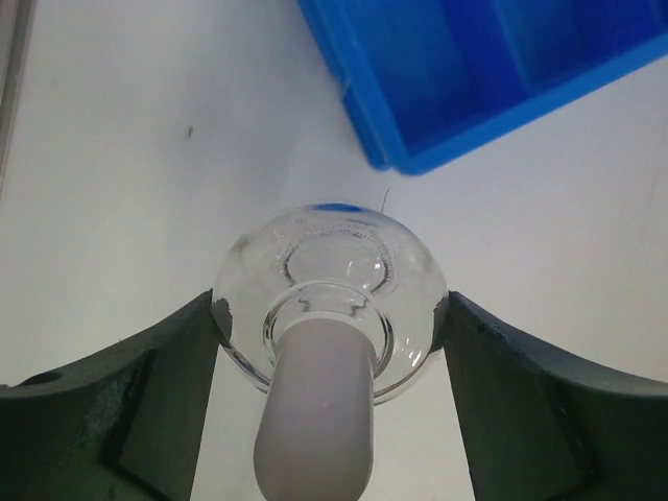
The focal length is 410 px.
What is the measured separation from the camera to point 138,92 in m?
0.258

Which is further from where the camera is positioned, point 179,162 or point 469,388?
point 179,162

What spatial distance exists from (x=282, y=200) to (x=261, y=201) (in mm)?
14

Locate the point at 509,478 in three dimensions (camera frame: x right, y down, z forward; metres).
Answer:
(0.039, 0.051, 0.092)

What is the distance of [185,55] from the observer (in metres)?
0.257

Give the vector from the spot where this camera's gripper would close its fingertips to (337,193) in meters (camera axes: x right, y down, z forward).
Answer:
(0.002, -0.059, 0.132)

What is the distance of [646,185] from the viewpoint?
1.004 feet

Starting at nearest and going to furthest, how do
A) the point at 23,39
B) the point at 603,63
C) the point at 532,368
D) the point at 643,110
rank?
the point at 532,368 < the point at 603,63 < the point at 23,39 < the point at 643,110

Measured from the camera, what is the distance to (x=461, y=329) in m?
0.125

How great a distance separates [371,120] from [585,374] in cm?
15.4

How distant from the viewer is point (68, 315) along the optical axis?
276 millimetres

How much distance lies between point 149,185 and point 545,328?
30.8cm

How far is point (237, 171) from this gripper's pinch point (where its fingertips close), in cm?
15.7

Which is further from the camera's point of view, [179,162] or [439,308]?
[179,162]

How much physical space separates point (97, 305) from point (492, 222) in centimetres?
28.4

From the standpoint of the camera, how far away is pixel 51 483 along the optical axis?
6.3cm

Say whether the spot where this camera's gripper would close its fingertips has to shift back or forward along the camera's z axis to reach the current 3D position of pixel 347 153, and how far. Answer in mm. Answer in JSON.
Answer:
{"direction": "forward", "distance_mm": 128}

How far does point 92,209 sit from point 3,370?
0.129 metres

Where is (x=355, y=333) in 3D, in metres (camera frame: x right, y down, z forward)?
(0.005, 0.022, 0.114)

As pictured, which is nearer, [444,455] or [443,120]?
[443,120]

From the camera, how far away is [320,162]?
277mm

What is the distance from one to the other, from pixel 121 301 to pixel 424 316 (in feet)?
0.757

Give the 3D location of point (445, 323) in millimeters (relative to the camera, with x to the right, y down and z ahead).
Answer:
(36, 23, 135)

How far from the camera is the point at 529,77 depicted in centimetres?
27.8

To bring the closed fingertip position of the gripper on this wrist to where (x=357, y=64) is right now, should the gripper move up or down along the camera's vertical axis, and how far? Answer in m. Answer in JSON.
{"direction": "up", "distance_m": 0.107}

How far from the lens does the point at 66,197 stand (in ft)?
0.864

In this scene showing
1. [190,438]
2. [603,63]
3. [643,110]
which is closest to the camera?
[190,438]
